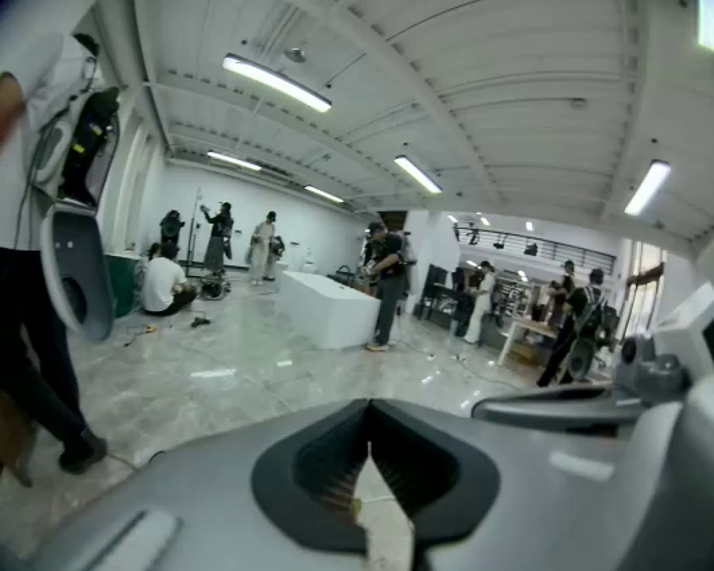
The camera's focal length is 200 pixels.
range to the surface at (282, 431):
6.4 cm
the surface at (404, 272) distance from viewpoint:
197.4 cm
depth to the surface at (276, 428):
6.5 cm
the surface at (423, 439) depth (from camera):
6.1 cm
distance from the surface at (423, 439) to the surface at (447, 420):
1.5 cm
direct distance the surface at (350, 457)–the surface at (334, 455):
1.8 cm
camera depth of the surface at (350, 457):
8.1 cm
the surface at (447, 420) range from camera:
6.9 cm
